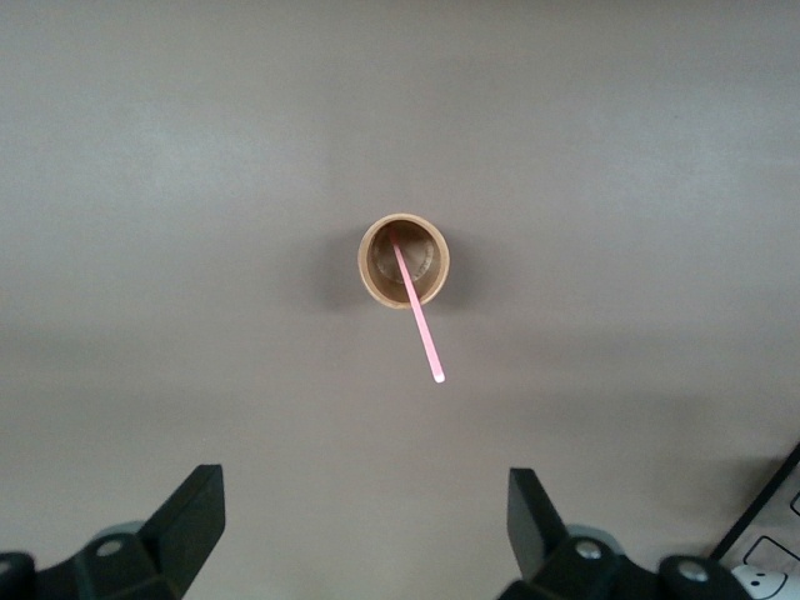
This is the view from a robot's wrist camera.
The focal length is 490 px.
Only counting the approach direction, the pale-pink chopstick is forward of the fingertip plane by 0.206 m.
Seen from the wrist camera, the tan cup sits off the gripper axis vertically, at 0.077 m up.
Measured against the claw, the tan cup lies right.
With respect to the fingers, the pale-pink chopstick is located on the right.
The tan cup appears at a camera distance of 0.529 m.
